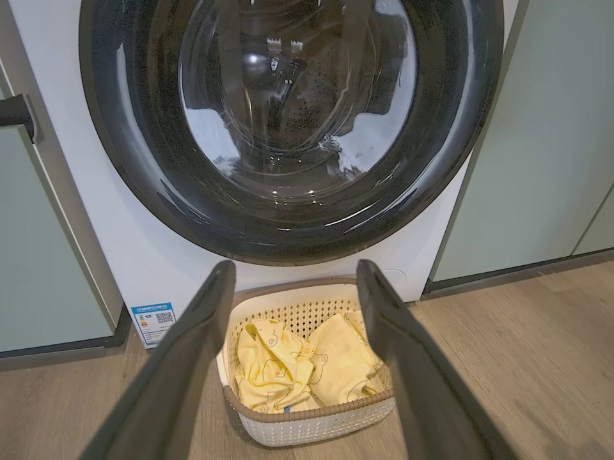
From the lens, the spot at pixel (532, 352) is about 663mm away.
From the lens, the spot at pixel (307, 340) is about 633mm away.
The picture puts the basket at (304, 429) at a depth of 442mm.
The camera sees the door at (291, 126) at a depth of 439mm.
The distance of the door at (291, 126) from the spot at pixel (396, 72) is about 154mm.
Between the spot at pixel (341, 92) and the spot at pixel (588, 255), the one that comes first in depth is the spot at pixel (341, 92).
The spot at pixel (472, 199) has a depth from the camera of 585mm.
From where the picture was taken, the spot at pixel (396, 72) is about 403mm away.
